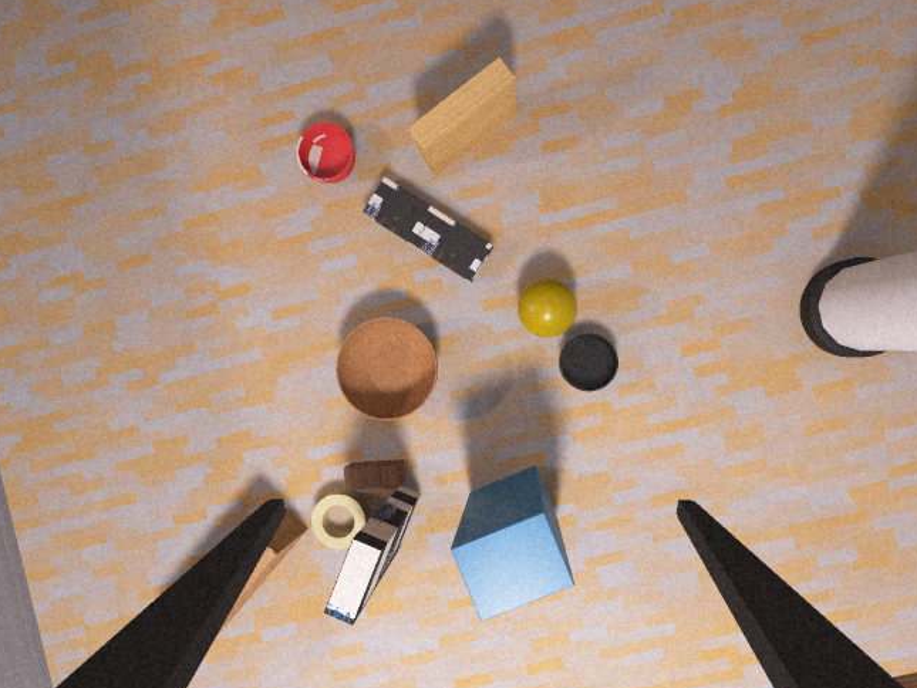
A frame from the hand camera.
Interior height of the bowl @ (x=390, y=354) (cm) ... 3.6 cm
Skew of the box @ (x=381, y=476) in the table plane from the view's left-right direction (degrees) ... 4 deg
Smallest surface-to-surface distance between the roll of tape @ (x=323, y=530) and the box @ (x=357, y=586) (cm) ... 1.4 cm
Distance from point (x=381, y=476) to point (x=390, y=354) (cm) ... 11.7 cm
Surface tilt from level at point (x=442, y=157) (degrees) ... 90 deg
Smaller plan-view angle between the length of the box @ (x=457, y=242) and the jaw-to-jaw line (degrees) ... 33 deg
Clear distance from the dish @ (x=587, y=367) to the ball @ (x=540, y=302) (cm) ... 1.1 cm
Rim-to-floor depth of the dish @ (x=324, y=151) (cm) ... 1.6 cm
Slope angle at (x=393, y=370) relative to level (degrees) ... 0 deg
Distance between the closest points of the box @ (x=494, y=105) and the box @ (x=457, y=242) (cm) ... 2.8 cm
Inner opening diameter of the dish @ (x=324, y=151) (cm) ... 5.0 cm
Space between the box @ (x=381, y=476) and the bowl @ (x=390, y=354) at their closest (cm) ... 4.4 cm
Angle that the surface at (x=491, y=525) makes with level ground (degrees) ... 89 deg
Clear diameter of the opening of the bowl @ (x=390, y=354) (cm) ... 9.1 cm
